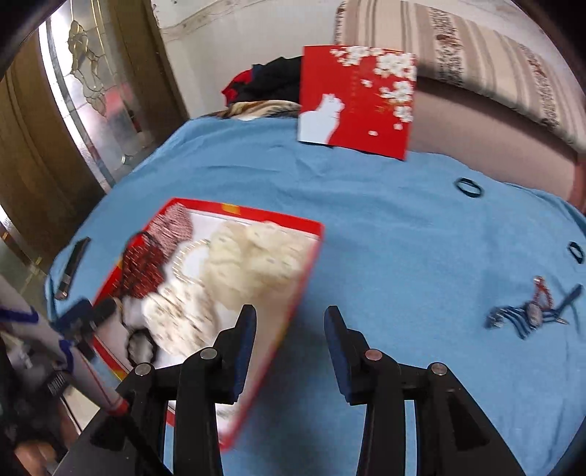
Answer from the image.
In camera coordinates, the spot at x=375, y=116 has a depth of 35.6 centimetres.
From the lens, the spot at x=273, y=102 is about 53.1 centimetres away.
The Euclidean distance from the spot at x=313, y=66 to the spot at x=333, y=402 measures 55.2 centimetres.
In this image, the depth of the spot at x=333, y=402 is roughly 16.6 centimetres.
The spot at x=411, y=417 has a depth from the camera of 14.1 centimetres.
As for the spot at x=313, y=66 and the spot at x=296, y=69, the farther away is the spot at x=296, y=69.
